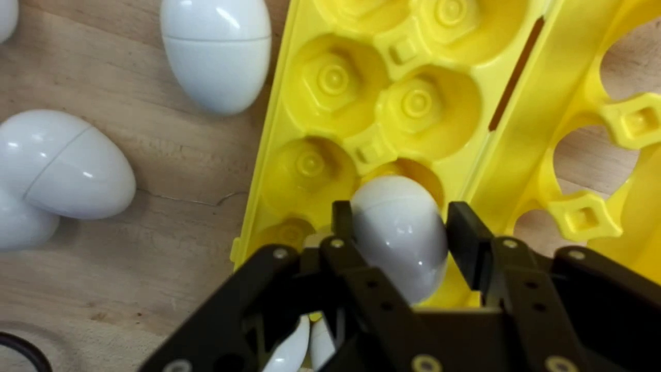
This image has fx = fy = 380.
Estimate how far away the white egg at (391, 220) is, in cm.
16.1
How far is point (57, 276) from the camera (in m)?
0.237
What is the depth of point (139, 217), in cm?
22.2
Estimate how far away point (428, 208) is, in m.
0.163
